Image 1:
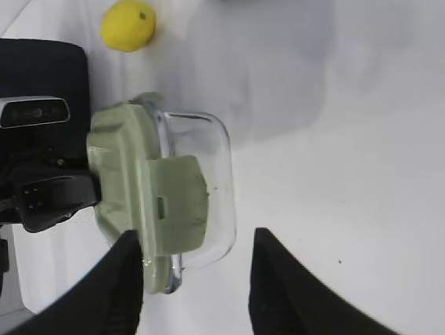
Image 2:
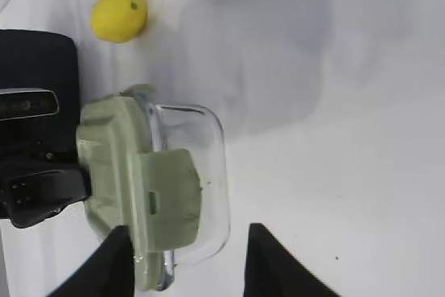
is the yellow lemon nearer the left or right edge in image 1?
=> Left.
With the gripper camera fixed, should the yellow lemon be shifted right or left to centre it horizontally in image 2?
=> Right.
